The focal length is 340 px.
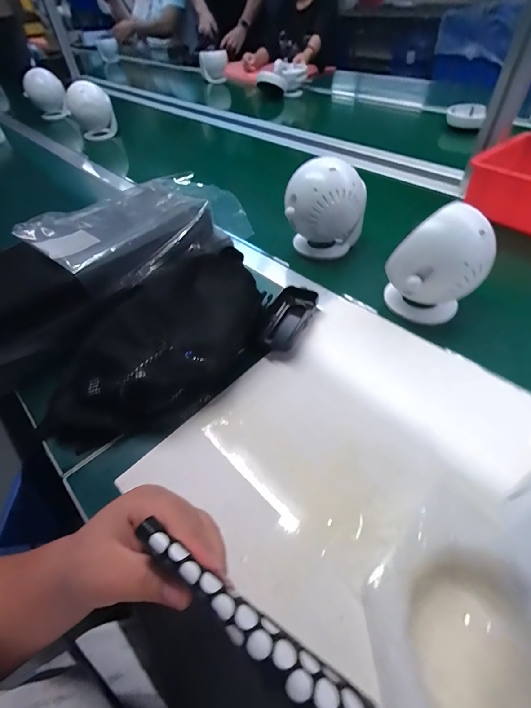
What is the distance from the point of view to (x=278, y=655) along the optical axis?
147 mm

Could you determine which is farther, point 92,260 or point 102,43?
point 102,43

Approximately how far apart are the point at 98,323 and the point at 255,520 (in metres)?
0.278

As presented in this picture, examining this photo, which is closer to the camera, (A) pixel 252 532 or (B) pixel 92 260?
(A) pixel 252 532

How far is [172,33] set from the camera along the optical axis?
6.061 ft

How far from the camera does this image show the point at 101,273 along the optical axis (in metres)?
0.387

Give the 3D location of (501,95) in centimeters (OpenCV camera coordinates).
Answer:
(39.1, -42.8, 55.6)

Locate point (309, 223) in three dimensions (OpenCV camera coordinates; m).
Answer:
(0.064, -0.189, 0.488)

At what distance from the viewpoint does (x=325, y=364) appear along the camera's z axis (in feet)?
1.322

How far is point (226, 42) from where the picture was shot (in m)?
1.605

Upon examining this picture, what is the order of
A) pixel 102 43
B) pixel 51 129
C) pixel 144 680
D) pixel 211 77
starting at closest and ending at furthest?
pixel 144 680 < pixel 51 129 < pixel 211 77 < pixel 102 43

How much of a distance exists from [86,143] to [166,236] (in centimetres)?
88.0

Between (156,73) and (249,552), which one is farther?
(156,73)

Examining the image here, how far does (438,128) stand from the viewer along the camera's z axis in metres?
1.041

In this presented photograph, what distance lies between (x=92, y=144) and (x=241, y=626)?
125.1 centimetres

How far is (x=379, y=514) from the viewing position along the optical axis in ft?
0.915

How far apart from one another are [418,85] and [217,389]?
252.5 cm

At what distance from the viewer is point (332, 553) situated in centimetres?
26.4

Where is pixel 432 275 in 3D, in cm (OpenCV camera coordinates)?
(18.7, -8.8, 37.5)

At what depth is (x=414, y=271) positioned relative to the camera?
1.253 ft

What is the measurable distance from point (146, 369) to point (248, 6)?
2078 millimetres

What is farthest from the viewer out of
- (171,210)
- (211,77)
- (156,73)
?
(156,73)

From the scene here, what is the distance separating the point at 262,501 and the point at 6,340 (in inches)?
12.35
